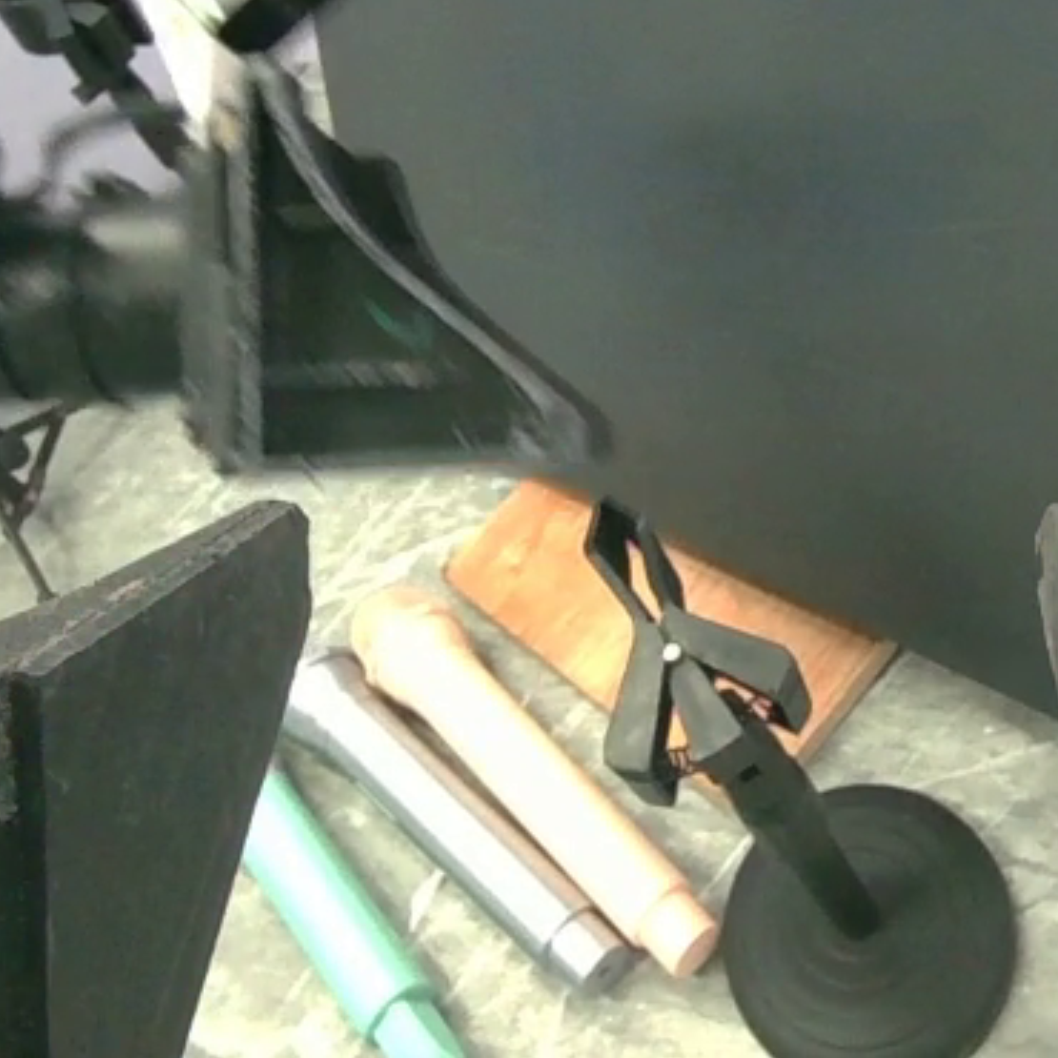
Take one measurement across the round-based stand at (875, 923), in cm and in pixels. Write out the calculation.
True size ≈ 10.9 cm
Opposite edges: (724, 923), (1016, 923)
Size in the image = 1016 - 724 = 292 px
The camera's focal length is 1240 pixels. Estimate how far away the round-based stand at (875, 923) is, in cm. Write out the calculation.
Depth = focal length * true size / size in the image = 1240 * 10.9 / 292 = 46.3 cm
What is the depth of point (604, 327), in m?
0.550
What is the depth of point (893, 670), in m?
0.535
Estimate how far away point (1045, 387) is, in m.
0.412
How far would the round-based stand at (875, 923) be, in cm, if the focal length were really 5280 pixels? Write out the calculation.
Depth = focal length * true size / size in the image = 5280 * 10.9 / 292 = 197.1 cm
